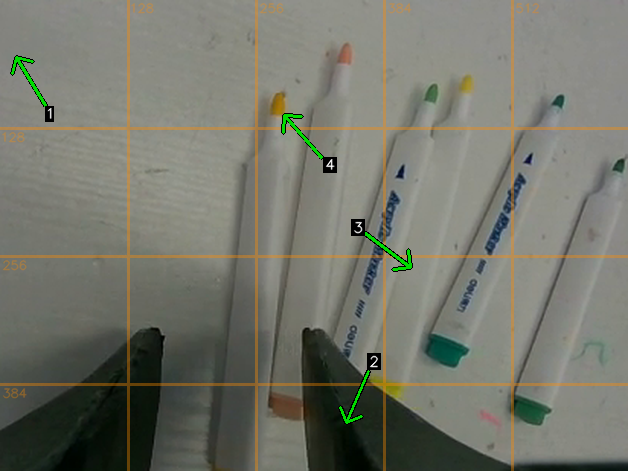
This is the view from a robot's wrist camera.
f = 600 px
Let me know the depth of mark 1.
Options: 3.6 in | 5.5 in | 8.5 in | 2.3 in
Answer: 5.5 in
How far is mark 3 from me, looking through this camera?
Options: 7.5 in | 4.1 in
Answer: 7.5 in
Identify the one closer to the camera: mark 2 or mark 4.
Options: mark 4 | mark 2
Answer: mark 2
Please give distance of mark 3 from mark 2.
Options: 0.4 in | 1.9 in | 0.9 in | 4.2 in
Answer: 4.2 in
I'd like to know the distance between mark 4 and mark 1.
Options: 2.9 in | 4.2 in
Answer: 2.9 in
